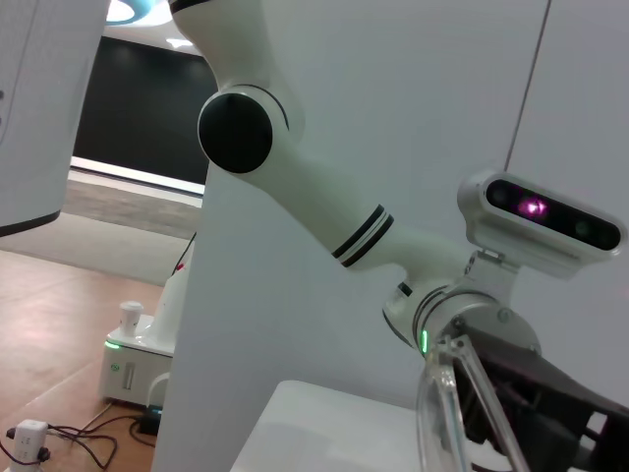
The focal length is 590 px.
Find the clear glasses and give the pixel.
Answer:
(444, 413)

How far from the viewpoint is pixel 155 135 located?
5244mm

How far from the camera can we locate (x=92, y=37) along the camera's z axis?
0.285 m

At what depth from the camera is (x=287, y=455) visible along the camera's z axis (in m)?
0.591

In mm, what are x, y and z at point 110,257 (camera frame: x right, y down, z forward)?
(-1372, 125, 3900)

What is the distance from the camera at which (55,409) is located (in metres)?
1.992

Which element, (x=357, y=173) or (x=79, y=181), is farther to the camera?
(x=79, y=181)

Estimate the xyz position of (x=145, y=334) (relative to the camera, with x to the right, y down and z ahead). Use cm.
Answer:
(-62.3, 34.5, 212.6)

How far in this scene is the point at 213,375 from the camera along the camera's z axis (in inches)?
32.38

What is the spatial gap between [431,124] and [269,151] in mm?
365

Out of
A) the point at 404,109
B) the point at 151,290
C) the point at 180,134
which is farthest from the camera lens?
the point at 180,134

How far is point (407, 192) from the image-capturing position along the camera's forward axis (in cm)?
75.5

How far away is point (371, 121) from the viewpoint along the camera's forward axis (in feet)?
2.462

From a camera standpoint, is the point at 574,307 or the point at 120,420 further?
the point at 120,420

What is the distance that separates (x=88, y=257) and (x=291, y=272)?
3328 mm

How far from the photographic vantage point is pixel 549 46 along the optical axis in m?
0.717

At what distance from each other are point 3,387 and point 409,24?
6.330ft

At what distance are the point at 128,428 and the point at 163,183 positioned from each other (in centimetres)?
357.6
